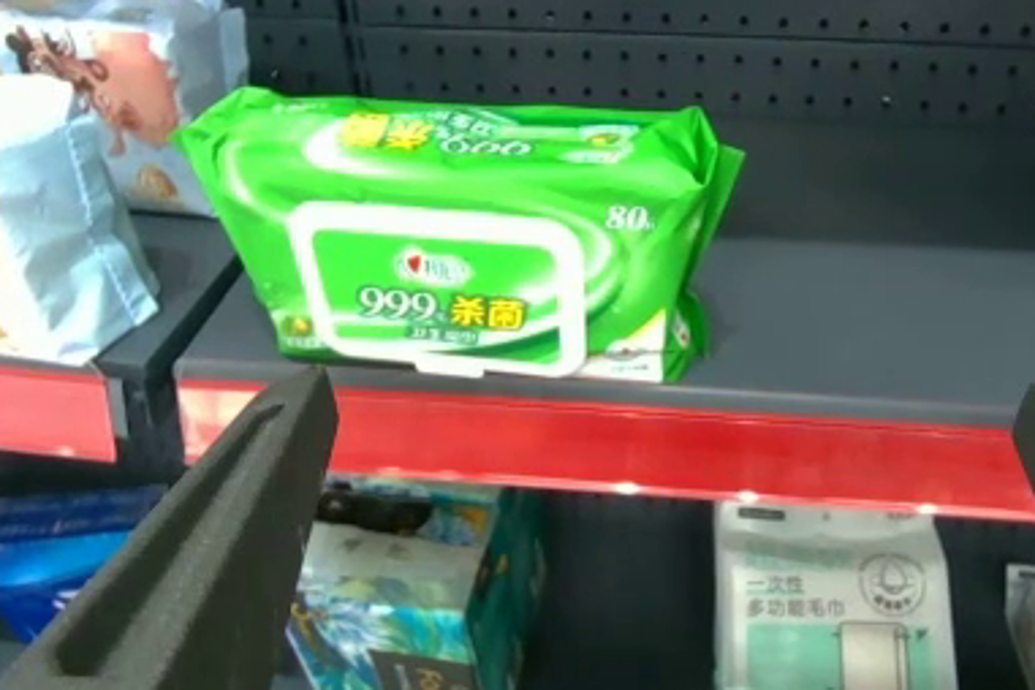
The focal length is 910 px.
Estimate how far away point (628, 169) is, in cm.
32.1
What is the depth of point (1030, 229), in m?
0.49
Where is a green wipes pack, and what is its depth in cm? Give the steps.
Location: (471, 232)
Opposite edges: (449, 370), (461, 104)
Apparent span = √((461 − 449)² + (370 − 104)²) = 266 px
True span ≈ 10.4 cm
Distance = focal length × true span / apparent span = 910 × 10.4 / 266 = 35.6 cm
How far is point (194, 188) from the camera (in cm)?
47.2
